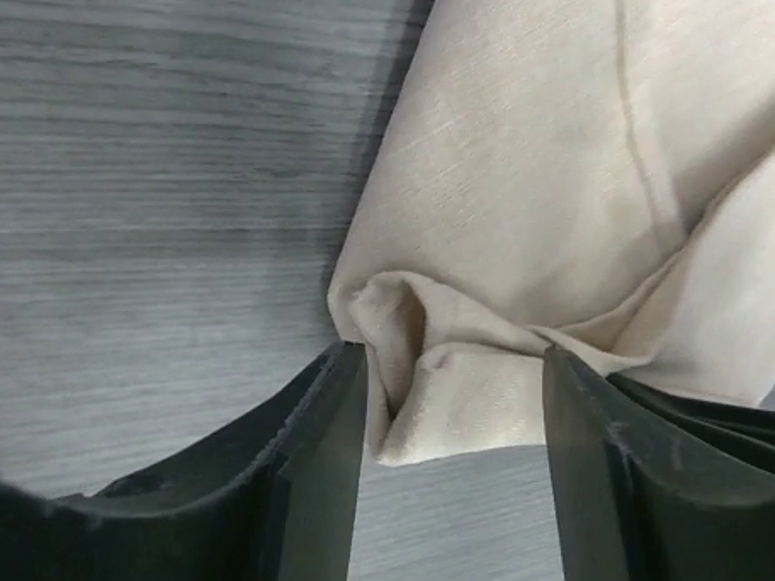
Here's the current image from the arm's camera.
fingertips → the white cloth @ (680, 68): 127 millimeters
